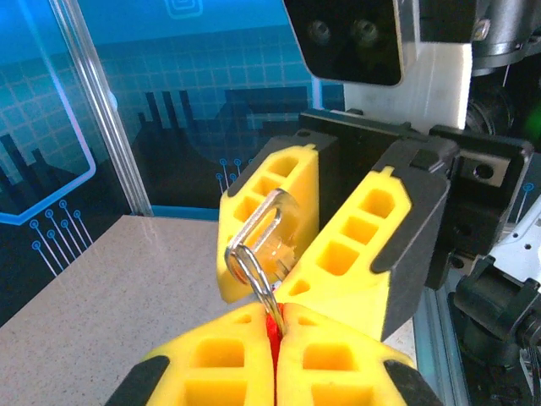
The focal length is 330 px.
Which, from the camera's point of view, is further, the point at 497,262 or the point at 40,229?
the point at 40,229

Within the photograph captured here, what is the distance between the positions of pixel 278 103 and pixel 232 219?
586 mm

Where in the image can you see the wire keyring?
(243, 258)

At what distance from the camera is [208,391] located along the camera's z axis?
59 millimetres

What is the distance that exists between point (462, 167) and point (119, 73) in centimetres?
77.9

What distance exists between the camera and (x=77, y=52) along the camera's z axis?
69.1 cm

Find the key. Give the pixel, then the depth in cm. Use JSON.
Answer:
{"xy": [269, 222], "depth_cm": 11.7}

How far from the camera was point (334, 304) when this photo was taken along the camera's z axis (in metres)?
0.091

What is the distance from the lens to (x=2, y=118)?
1.898ft

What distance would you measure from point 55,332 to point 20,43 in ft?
1.727

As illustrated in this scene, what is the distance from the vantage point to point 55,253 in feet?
2.264

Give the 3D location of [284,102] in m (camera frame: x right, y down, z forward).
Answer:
(0.028, -0.201, 0.662)

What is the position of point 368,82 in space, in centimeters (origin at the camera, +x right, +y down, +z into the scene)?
(3.3, -4.0, 11.0)

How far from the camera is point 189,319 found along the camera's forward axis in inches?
21.93

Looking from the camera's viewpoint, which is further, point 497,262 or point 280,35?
point 280,35

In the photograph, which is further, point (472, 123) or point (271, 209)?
point (472, 123)

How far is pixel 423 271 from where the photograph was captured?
11.2 centimetres

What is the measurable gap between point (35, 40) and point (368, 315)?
0.793 m

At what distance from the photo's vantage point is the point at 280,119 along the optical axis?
2.246 feet
